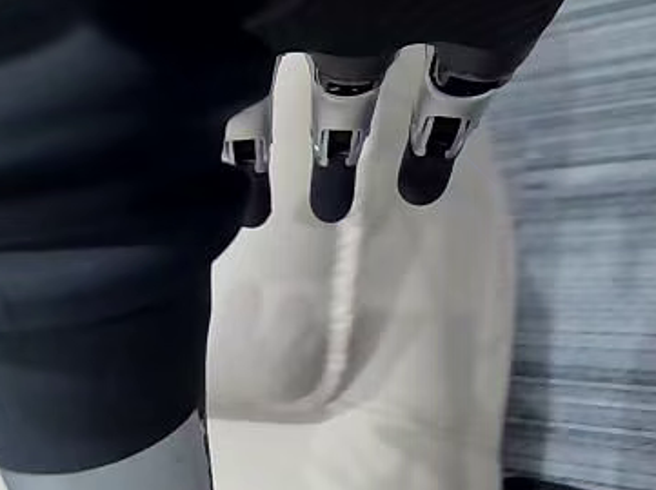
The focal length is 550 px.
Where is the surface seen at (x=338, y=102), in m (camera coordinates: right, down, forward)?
(0.002, -0.038, 0.157)

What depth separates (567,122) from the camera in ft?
2.226

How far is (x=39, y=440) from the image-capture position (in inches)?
2.19

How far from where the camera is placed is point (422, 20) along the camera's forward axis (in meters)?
0.071

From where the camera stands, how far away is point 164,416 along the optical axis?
2.41 inches

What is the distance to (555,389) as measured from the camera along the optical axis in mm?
569

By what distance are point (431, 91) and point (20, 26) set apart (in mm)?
123

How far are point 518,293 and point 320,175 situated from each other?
48.5 cm

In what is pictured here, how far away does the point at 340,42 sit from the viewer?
71 millimetres

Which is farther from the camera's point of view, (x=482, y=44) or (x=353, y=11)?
(x=482, y=44)

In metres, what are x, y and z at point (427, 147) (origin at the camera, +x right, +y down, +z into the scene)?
(0.029, -0.028, 0.175)

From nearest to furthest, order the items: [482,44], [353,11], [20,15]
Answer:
[20,15] < [353,11] < [482,44]

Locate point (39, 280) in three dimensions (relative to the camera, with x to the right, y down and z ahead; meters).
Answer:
(-0.028, 0.003, 0.049)

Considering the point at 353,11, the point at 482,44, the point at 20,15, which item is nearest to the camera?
the point at 20,15

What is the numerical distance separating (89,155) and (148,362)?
2.3cm

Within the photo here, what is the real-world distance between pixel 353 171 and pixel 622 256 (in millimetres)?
502

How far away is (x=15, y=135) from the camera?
1.76 inches

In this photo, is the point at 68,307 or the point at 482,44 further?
the point at 482,44

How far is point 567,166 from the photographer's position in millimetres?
657

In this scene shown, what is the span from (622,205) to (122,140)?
2.144 ft

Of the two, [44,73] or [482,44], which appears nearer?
[44,73]

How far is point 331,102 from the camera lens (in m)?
0.158

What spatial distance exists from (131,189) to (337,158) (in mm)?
131
